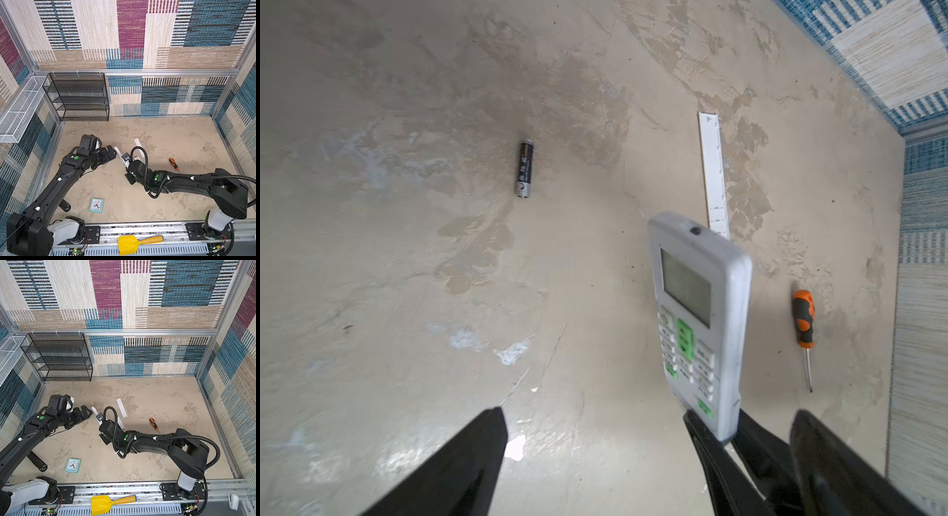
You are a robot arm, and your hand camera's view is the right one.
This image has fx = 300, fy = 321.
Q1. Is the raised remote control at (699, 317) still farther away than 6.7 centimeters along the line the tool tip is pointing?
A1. no

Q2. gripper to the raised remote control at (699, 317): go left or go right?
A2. right

